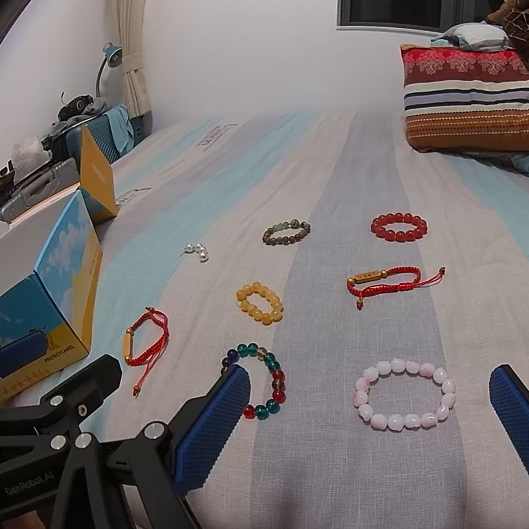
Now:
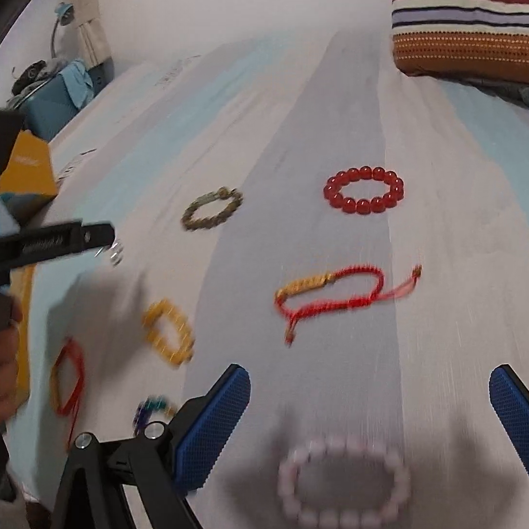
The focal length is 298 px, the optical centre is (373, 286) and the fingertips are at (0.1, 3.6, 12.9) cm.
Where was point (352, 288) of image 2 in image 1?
[399, 279]
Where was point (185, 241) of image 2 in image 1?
[268, 250]
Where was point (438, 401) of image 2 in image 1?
[467, 343]
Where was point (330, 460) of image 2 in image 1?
[394, 376]
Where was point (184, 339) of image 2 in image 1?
[275, 306]
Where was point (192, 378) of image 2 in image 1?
[281, 332]
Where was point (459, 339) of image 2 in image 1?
[476, 310]
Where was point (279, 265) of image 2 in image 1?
[346, 266]
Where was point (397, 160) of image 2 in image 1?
[419, 210]
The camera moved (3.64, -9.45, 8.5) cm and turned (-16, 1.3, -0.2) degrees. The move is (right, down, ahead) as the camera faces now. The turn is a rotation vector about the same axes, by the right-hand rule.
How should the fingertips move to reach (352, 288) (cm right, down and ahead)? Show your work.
Match in image 1: (399, 279)
Lens distortion: small
Corrected for the turn = (399, 279) rotated by (16, -1.3, 0.2) degrees = (393, 193)
Shift in y = 193 - 288 = -95 px
Pixels from centre = 193 - 286 = -93 px
Depth = (focal length · move down - pixels from centre · move ahead) / shift = (298 · (-9.45) - (-93) · 8.5) / (-95) = (-2816.1 - (-790.5)) / (-95) = -2025.6 / (-95) = 21.3 cm
Right of the camera = (x - centre x) · depth / focal length = (352 - 373) · 21.3 / 298 = -1.5 cm
Down from the camera = (y - centre y) · depth / focal length = (288 - 286) · 21.3 / 298 = 0.1 cm
From the fingertips = (right, down, depth) - fingertips = (-1.5, 0.1, 21.3) - (0.1, 3.6, 12.9) = (-1.6, -3.5, 8.4) cm
Between the fingers? no
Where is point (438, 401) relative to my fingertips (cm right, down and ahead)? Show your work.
Match in image 1: (467, 343)
Lens distortion: small
Corrected for the turn = (467, 343) rotated by (16, -1.3, 0.2) degrees = (458, 259)
Shift in y = 259 - 401 = -142 px
Pixels from centre = 259 - 286 = -27 px
Depth = (focal length · move down - pixels from centre · move ahead) / shift = (298 · (-9.45) - (-27) · 8.5) / (-142) = (-2816.1 - (-229.5)) / (-142) = -2586.6 / (-142) = 18.2 cm
Right of the camera ≈ 4.3 cm
Down from the camera ≈ 7.5 cm
From the fingertips = (right, down, depth) - fingertips = (4.3, 7.5, 18.2) - (0.1, 3.6, 12.9) = (4.2, 3.9, 5.3) cm
Between the fingers? no
